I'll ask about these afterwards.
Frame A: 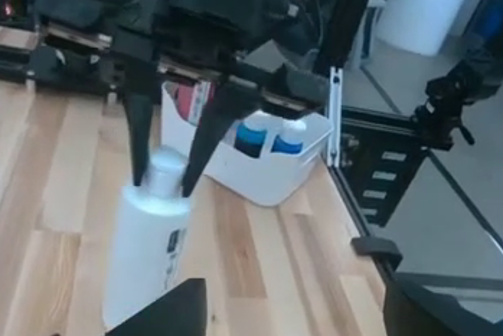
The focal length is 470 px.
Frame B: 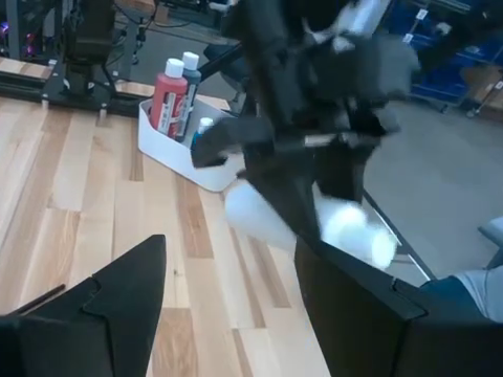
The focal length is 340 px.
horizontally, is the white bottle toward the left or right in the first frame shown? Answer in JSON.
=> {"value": "left"}
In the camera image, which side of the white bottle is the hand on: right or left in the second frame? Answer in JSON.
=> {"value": "left"}
